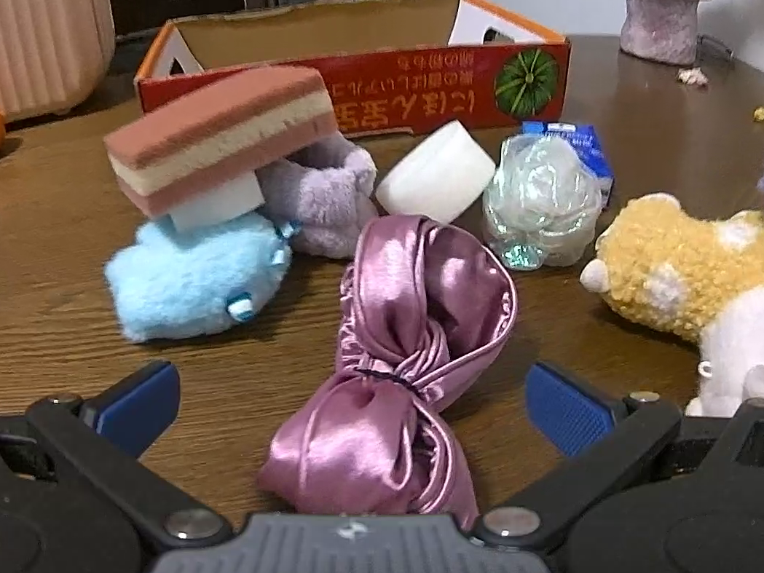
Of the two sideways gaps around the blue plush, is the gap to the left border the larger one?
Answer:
no
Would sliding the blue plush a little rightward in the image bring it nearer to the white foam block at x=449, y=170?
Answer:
yes
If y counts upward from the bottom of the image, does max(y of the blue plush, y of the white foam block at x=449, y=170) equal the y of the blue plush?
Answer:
no
